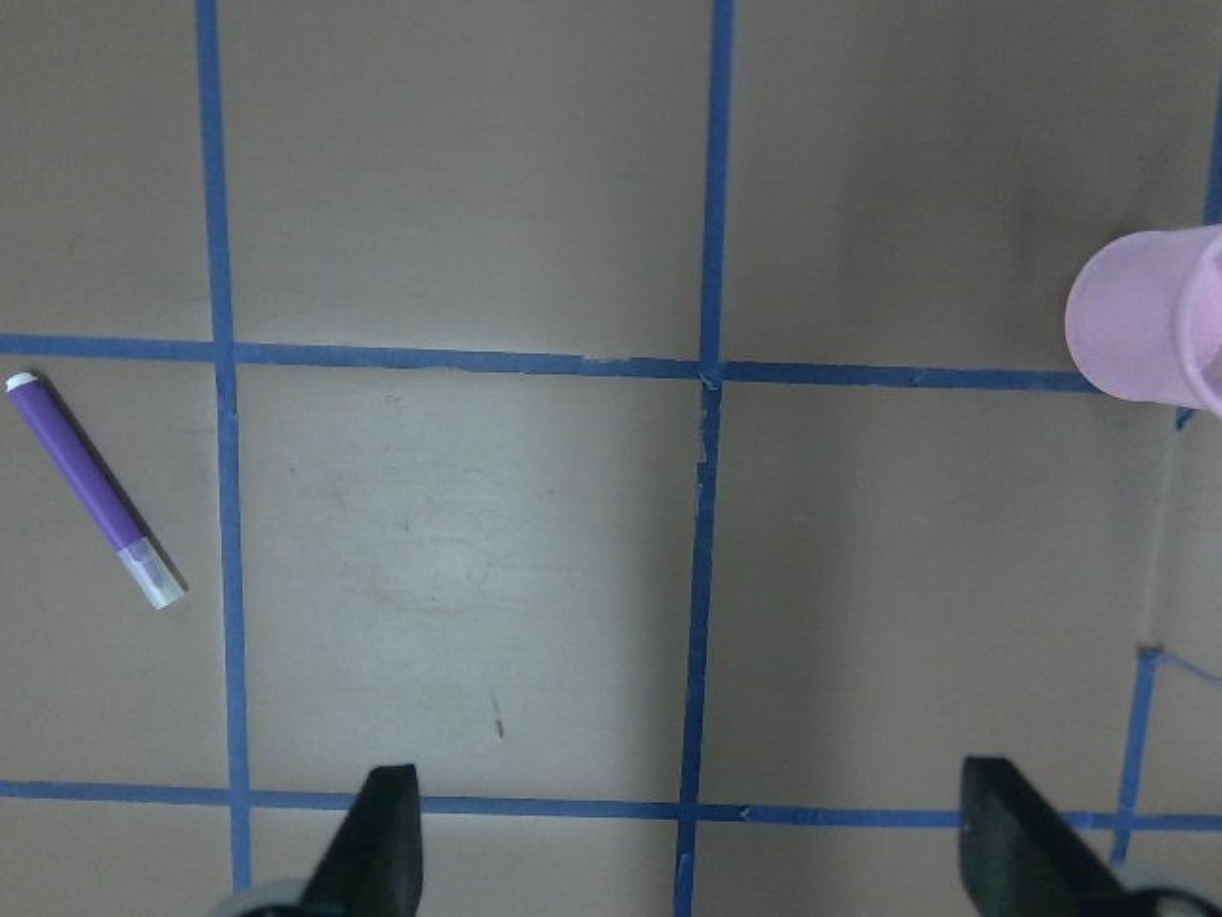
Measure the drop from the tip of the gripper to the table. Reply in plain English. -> The tips are 294 millimeters up.
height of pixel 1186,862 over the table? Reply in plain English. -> It's 0 millimeters up.
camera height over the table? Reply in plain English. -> The camera is at 441 millimeters.
